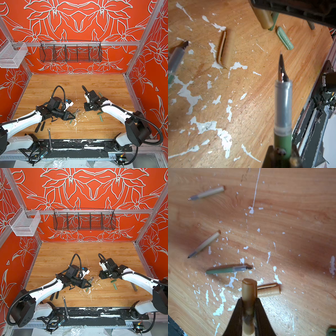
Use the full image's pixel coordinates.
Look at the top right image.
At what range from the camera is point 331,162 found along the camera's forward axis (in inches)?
13.79

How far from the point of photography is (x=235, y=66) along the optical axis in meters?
0.207

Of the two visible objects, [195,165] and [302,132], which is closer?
[195,165]

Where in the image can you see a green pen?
(282, 110)

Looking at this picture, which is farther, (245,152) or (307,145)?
(307,145)

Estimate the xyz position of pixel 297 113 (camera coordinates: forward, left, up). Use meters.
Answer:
(0.280, -0.112, -0.067)

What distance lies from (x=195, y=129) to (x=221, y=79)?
0.067 meters

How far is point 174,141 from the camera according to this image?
0.158 meters

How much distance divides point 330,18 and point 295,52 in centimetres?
22.5

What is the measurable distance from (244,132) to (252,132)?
1.4 centimetres

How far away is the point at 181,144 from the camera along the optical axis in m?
0.160

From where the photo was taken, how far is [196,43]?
7.11 inches

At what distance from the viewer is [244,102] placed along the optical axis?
0.682 feet

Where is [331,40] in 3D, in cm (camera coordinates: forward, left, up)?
(46.7, -35.2, 17.9)

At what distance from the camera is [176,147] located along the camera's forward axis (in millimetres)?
158

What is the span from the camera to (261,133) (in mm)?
219

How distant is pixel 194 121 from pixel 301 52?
11.34 inches

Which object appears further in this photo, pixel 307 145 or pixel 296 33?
pixel 296 33
